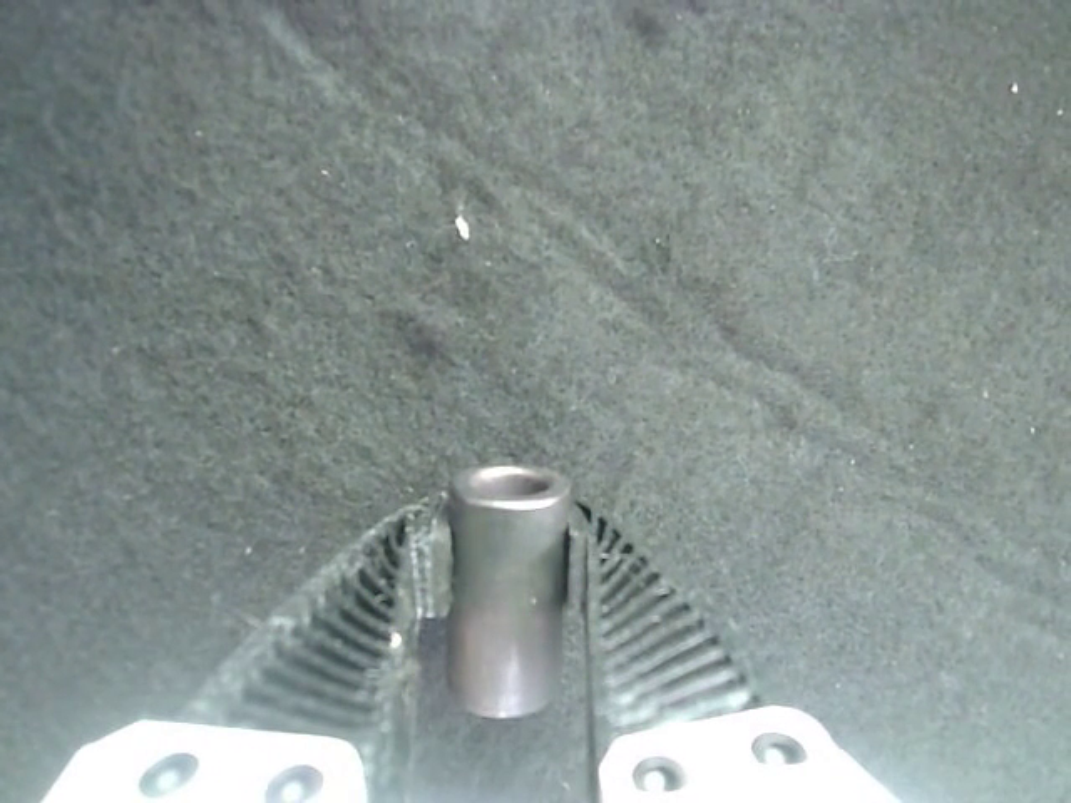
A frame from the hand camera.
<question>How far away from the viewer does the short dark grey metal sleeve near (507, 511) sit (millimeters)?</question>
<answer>I'd estimate 111 millimeters.</answer>
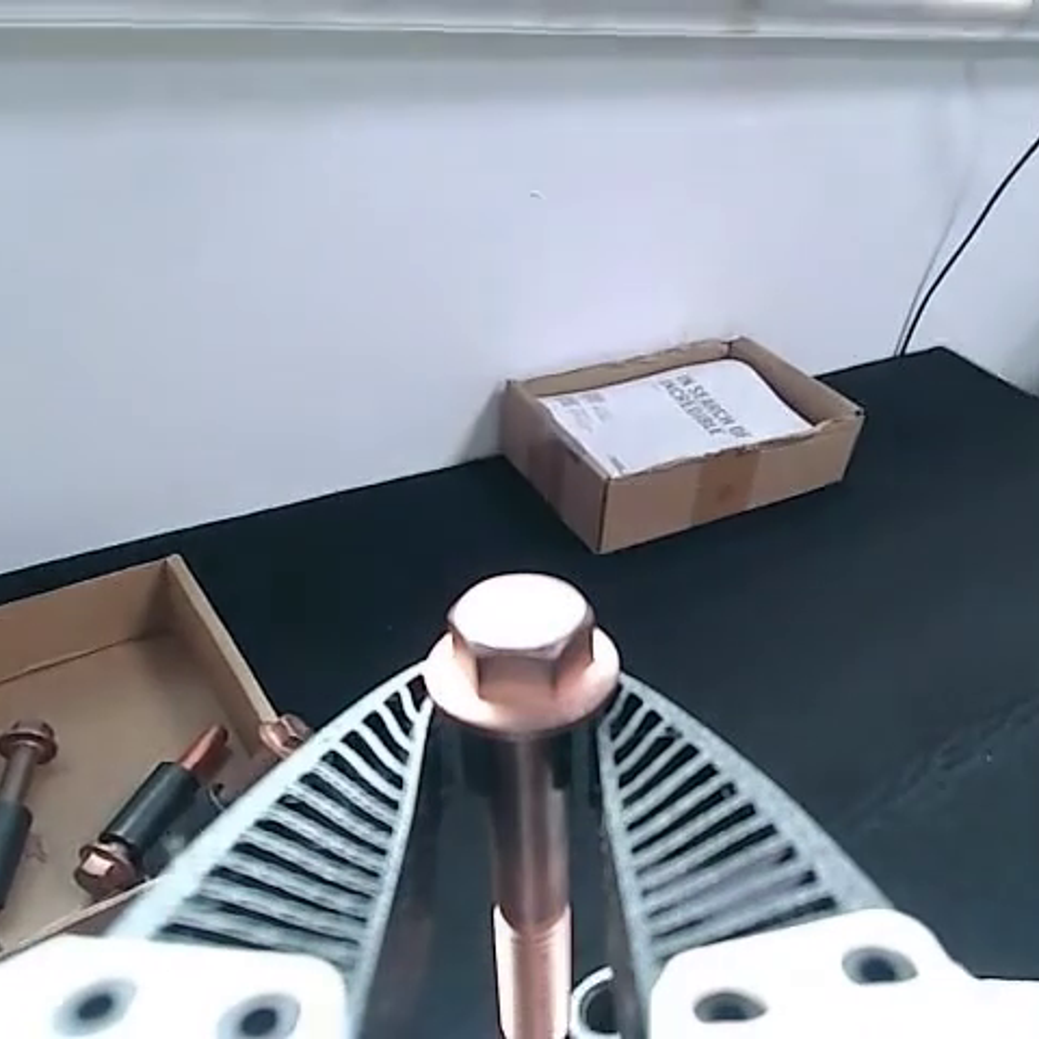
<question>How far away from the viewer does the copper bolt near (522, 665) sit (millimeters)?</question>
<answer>I'd estimate 102 millimeters.</answer>
